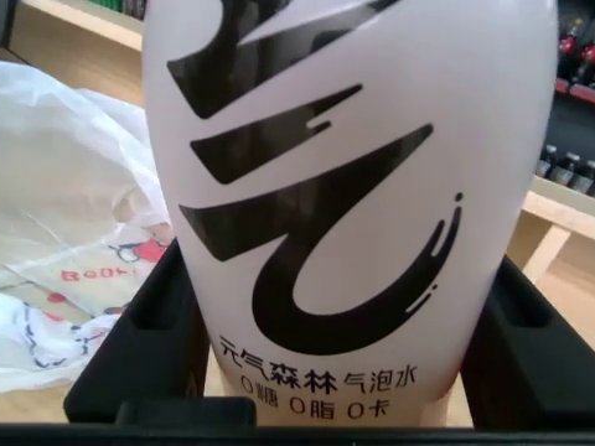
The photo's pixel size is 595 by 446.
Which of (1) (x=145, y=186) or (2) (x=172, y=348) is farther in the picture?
(1) (x=145, y=186)

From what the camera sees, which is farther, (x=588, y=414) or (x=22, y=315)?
(x=22, y=315)

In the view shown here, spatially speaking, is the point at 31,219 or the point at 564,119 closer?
the point at 31,219

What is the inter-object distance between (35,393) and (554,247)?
43.1 centimetres

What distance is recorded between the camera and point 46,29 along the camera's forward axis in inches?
25.71

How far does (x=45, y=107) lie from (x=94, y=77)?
32.9cm

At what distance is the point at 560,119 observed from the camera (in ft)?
5.61

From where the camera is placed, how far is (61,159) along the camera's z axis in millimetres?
414

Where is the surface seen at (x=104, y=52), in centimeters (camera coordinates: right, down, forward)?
(-30.3, -26.8, 63.1)

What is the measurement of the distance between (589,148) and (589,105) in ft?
0.57

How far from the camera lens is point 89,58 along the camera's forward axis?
64.7 centimetres

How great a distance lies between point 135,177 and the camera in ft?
1.42

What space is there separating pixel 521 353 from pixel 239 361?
2.09 inches

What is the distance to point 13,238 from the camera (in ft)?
1.20

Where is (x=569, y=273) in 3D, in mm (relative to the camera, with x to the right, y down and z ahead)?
(314, 58, 466)

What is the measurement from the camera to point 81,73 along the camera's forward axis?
664 mm

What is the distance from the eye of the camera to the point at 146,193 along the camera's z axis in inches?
17.12

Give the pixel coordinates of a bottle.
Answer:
(324, 198)
